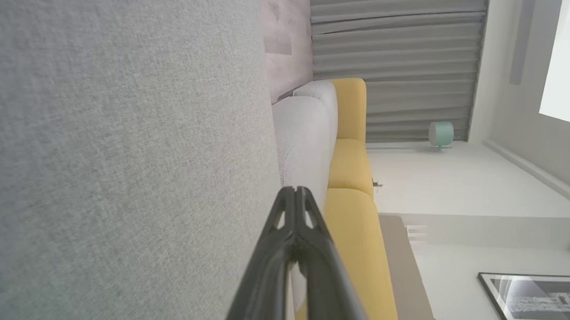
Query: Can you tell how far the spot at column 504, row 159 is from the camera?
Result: 273.5 cm
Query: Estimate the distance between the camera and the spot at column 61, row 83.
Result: 11.4 cm
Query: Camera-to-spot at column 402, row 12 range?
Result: 312.3 cm
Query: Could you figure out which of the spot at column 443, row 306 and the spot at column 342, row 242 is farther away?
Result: the spot at column 443, row 306
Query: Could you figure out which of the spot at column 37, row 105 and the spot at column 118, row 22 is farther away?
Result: the spot at column 118, row 22
